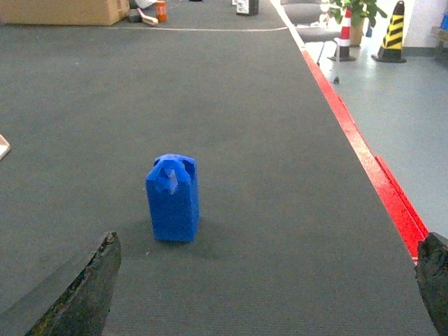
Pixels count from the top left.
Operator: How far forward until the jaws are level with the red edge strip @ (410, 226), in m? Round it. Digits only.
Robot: 0.26
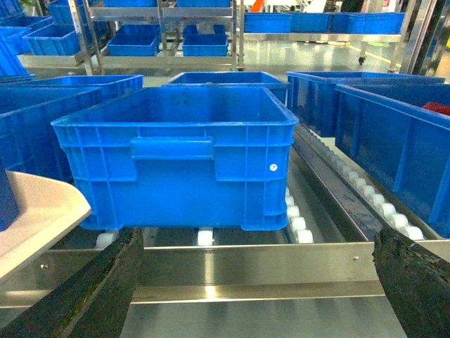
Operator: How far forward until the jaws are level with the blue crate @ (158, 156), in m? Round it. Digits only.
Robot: 0.24
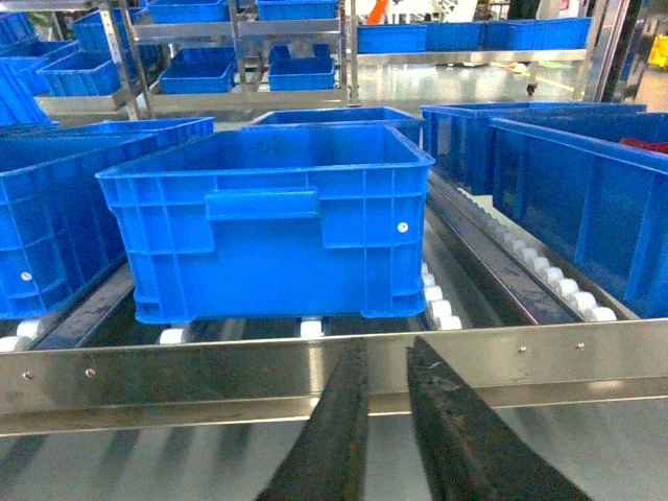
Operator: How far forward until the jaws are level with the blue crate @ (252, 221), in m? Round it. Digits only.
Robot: 0.29
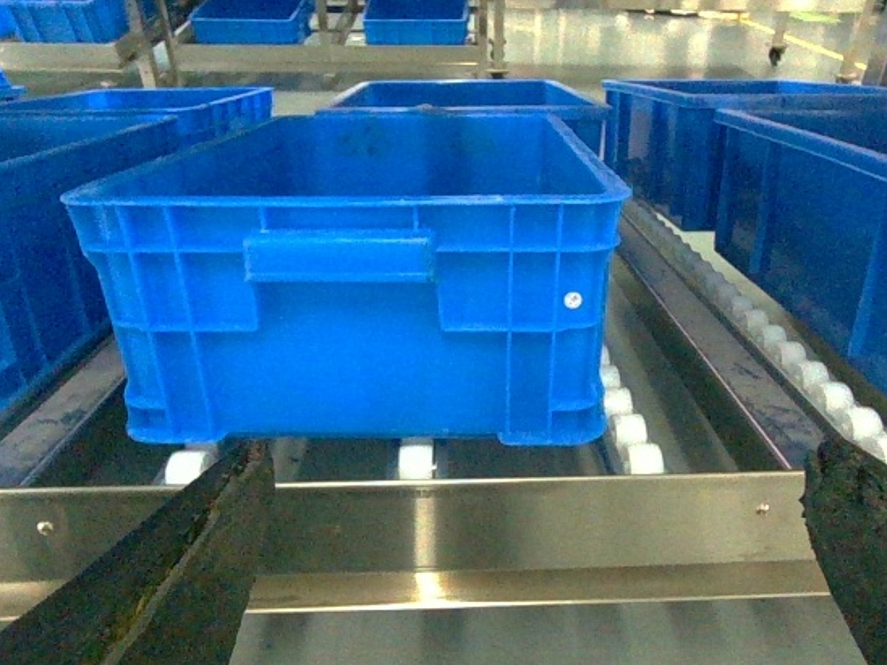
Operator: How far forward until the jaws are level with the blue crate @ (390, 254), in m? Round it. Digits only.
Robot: 0.24
